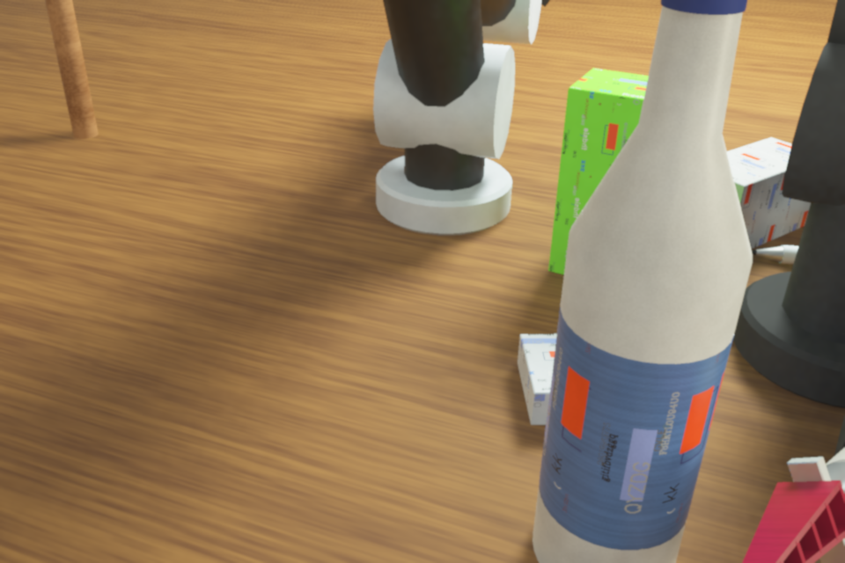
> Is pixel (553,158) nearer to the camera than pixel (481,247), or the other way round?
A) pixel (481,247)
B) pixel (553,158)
A
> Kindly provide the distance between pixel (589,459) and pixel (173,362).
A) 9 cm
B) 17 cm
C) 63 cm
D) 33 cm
D
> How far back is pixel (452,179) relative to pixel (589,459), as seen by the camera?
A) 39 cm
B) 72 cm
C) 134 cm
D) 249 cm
A
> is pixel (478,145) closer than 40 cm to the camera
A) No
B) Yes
A
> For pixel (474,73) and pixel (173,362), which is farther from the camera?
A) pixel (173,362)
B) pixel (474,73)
B
